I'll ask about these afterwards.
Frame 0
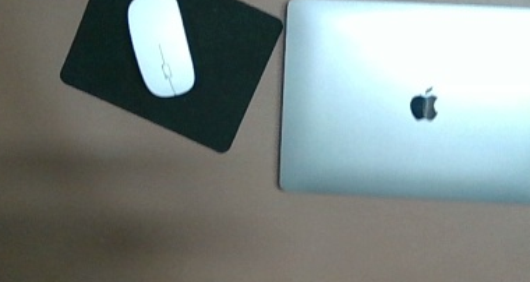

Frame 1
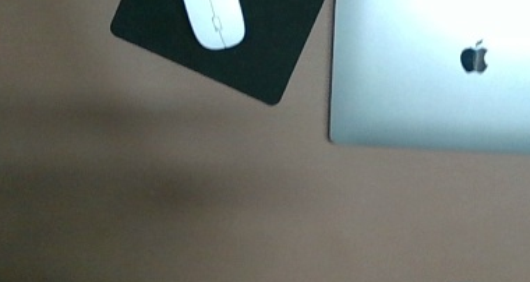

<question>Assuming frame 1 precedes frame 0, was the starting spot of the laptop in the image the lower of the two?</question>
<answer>no</answer>
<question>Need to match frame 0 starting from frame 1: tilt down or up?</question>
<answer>up</answer>
